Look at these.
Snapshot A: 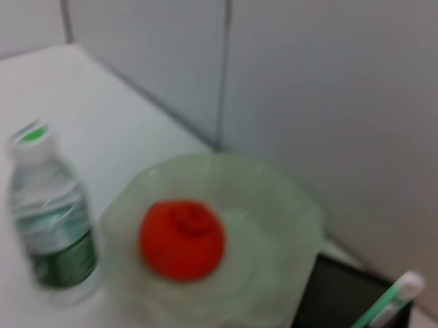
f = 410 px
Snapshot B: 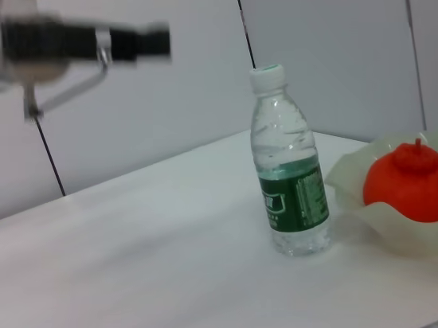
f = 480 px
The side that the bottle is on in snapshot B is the right.
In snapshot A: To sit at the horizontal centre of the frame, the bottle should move right.
